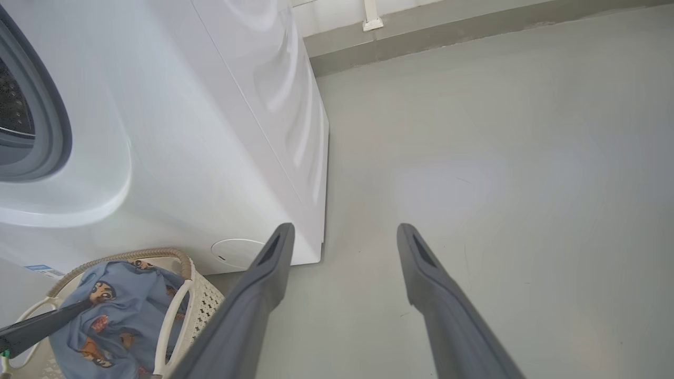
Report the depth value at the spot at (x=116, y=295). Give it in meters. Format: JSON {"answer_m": 0.324}
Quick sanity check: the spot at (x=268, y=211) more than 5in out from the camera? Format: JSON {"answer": true}
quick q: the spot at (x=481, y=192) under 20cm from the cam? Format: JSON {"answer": false}
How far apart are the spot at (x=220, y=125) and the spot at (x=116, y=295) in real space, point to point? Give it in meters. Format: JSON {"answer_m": 0.287}
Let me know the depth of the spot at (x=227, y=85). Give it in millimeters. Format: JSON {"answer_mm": 233}
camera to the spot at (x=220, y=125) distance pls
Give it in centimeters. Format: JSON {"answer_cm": 22.1}
